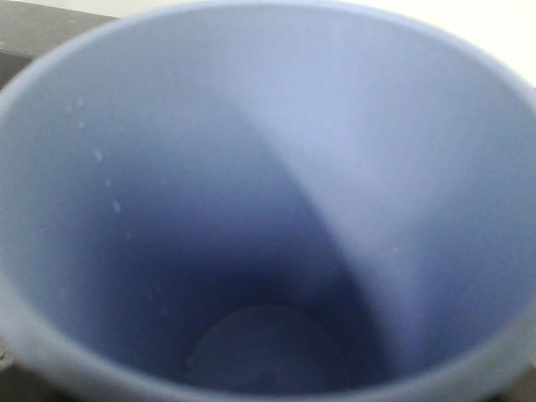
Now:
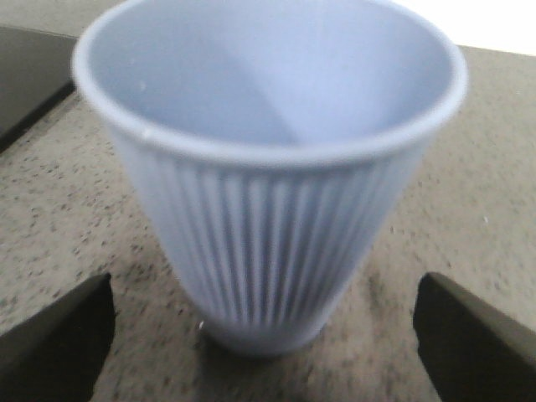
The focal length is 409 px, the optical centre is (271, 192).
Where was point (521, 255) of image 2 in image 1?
out of view
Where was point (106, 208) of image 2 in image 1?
hidden
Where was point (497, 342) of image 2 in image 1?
on the gripper
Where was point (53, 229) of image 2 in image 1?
hidden
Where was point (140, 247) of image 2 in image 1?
hidden
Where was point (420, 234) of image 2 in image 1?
hidden
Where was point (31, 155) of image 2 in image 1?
hidden
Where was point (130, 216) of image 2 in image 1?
hidden
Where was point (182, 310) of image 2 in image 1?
out of view
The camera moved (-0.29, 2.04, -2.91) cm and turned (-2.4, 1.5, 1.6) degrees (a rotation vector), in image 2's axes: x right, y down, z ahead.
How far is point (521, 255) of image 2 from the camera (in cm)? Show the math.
Match in image 1: out of view, so can't triangulate
Depth by eye ≈ 18.9 cm
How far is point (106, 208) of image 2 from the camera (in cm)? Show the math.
Match in image 1: hidden, so can't triangulate
Depth by eye ≈ 19.9 cm
